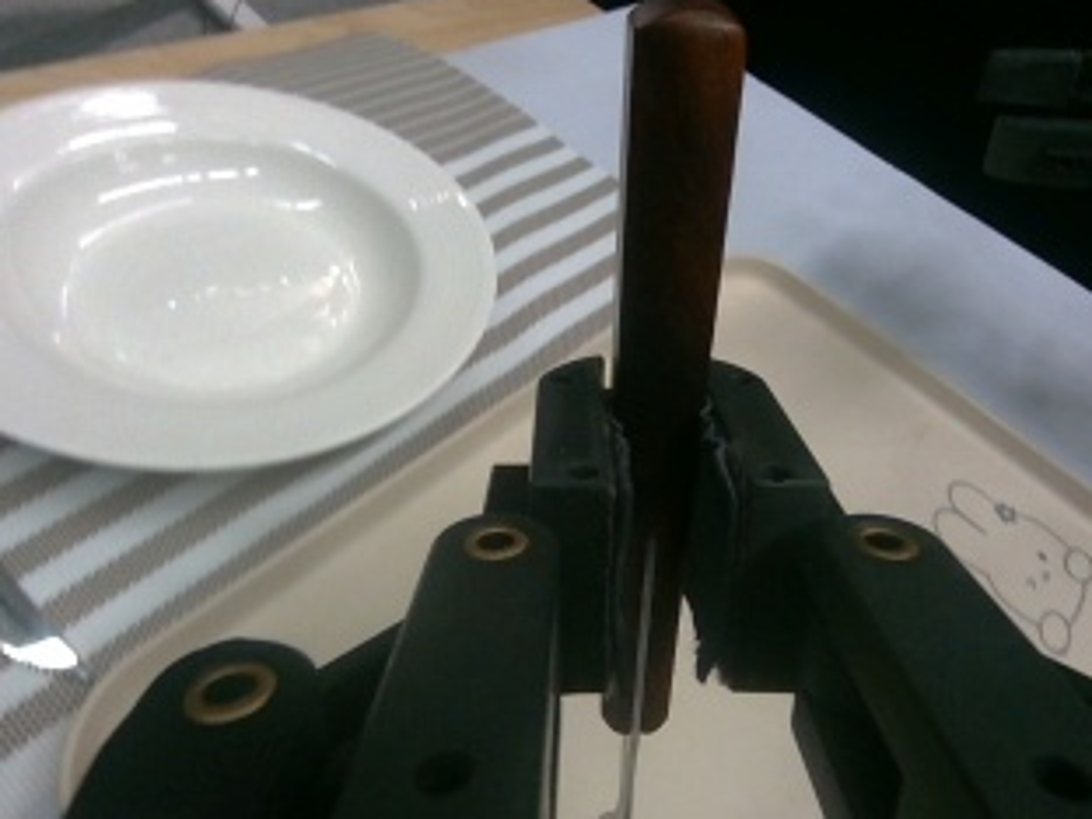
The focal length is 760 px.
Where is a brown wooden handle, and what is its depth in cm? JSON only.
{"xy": [684, 50], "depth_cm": 7.1}
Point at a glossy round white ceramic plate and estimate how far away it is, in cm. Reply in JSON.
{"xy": [180, 267], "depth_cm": 31.0}
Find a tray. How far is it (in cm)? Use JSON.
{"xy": [922, 460], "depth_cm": 36.5}
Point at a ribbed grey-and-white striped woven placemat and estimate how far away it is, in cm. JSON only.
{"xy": [124, 544], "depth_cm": 24.1}
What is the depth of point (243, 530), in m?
0.255
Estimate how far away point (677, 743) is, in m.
0.247
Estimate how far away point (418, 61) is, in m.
0.481
